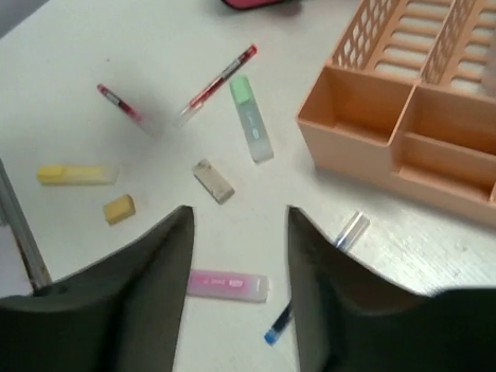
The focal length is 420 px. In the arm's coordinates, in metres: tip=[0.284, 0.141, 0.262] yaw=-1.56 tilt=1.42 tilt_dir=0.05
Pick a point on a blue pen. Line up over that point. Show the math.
Blue pen: at (359, 222)
Going straight down, the gripper lands at: (330, 329)
Error right in the picture ≈ 0.036 m
Error up in the picture ≈ 0.093 m
Picture right, in the arm's axes = (cos(yaw), sin(yaw)) = (cos(-1.56), sin(-1.56)) = (0.011, -1.000)
Picture up, in the arm's axes = (-sin(yaw), cos(yaw)) = (1.000, 0.011)
Move = error right * picture right + error up * picture up = 0.036 * (0.011, -1.000) + 0.093 * (1.000, 0.011) = (0.093, -0.035) m
Goal = tip + move = (0.284, 0.141) + (0.093, -0.035) = (0.377, 0.106) m
Length of the move = sqrt(0.093^2 + (-0.035)^2) = 0.099 m
Lined up before moving (within 0.02 m)? 0.099 >= 0.02, so no
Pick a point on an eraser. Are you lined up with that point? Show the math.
Eraser: at (207, 174)
Going straight down, the gripper lands at: (330, 329)
Error right in the picture ≈ -0.119 m
Error up in the picture ≈ 0.163 m
Picture right, in the arm's axes = (cos(yaw), sin(yaw)) = (cos(-1.56), sin(-1.56)) = (0.011, -1.000)
Picture up, in the arm's axes = (-sin(yaw), cos(yaw)) = (1.000, 0.011)
Move = error right * picture right + error up * picture up = -0.119 * (0.011, -1.000) + 0.163 * (1.000, 0.011) = (0.162, 0.121) m
Goal = tip + move = (0.284, 0.141) + (0.162, 0.121) = (0.446, 0.262) m
Length of the move = sqrt(0.162^2 + 0.121^2) = 0.202 m
Lined up (within 0.02 m)? 0.202 >= 0.02, so no
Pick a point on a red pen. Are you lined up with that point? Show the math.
Red pen: at (197, 102)
Going straight down, the gripper lands at: (330, 329)
Error right in the picture ≈ -0.140 m
Error up in the picture ≈ 0.272 m
Picture right, in the arm's axes = (cos(yaw), sin(yaw)) = (cos(-1.56), sin(-1.56)) = (0.011, -1.000)
Picture up, in the arm's axes = (-sin(yaw), cos(yaw)) = (1.000, 0.011)
Move = error right * picture right + error up * picture up = -0.140 * (0.011, -1.000) + 0.272 * (1.000, 0.011) = (0.270, 0.143) m
Goal = tip + move = (0.284, 0.141) + (0.270, 0.143) = (0.554, 0.284) m
Length of the move = sqrt(0.270^2 + 0.143^2) = 0.306 m
Lined up (within 0.02 m)? 0.306 >= 0.02, so no
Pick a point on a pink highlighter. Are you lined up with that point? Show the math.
Pink highlighter: at (207, 284)
Going straight down, the gripper lands at: (330, 329)
Error right in the picture ≈ -0.112 m
Error up in the picture ≈ 0.043 m
Picture right, in the arm's axes = (cos(yaw), sin(yaw)) = (cos(-1.56), sin(-1.56)) = (0.011, -1.000)
Picture up, in the arm's axes = (-sin(yaw), cos(yaw)) = (1.000, 0.011)
Move = error right * picture right + error up * picture up = -0.112 * (0.011, -1.000) + 0.043 * (1.000, 0.011) = (0.042, 0.112) m
Goal = tip + move = (0.284, 0.141) + (0.042, 0.112) = (0.326, 0.253) m
Length of the move = sqrt(0.042^2 + 0.112^2) = 0.120 m
Lined up (within 0.02 m)? 0.120 >= 0.02, so no
